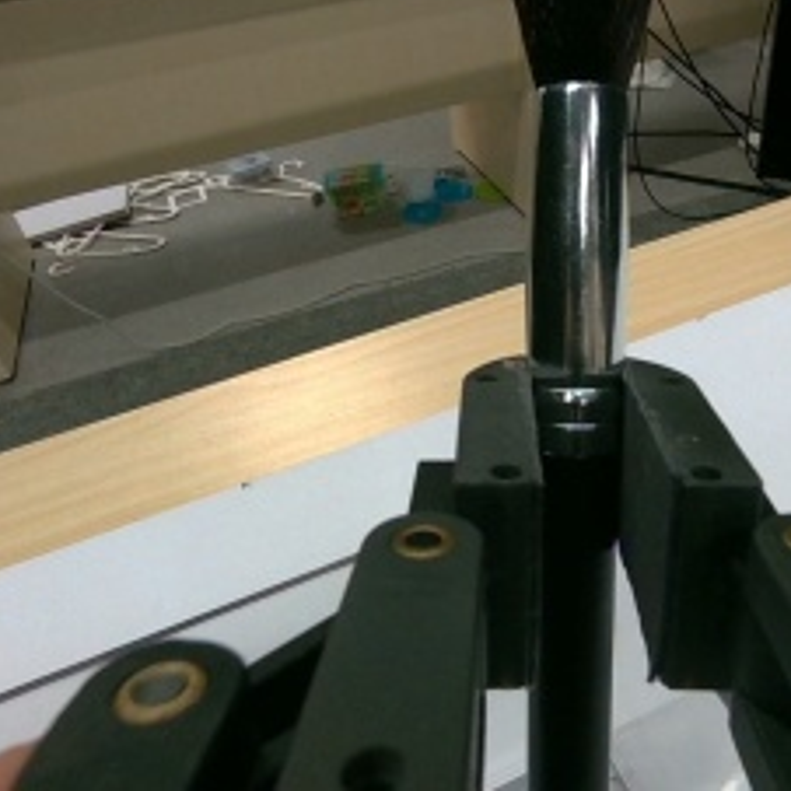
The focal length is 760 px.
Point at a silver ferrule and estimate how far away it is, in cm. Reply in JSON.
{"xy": [579, 201], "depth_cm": 8.7}
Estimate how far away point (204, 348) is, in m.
1.519
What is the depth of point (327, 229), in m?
1.876
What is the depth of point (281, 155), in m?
2.208
